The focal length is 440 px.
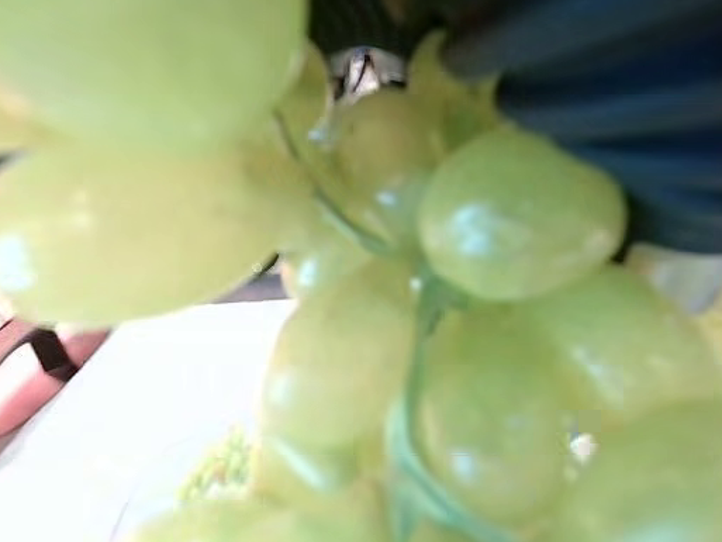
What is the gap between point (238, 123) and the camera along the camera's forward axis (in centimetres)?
5.2

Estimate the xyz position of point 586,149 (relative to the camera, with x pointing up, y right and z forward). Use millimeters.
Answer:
(14, 26, 50)

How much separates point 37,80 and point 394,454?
0.064 meters

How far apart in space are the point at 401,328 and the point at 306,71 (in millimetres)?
39

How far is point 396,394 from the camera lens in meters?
0.066

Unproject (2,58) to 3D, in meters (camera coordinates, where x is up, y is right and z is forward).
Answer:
(0.020, -0.034, 0.042)

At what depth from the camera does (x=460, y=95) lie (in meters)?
0.058

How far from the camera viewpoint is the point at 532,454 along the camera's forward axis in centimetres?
5.9

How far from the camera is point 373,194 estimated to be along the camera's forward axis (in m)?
0.063

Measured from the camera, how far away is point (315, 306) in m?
0.067

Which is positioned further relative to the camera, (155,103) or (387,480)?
(387,480)

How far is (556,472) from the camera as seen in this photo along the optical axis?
0.060 m

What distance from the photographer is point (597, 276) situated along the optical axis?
0.059 m

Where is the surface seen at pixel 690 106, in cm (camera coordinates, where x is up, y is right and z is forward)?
(1.6, 3.2, 4.2)

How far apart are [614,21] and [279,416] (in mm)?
64

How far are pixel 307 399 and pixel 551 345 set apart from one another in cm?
3.6

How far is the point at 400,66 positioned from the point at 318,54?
0.011 m

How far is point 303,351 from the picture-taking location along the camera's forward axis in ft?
0.218

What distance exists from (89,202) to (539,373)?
0.061m
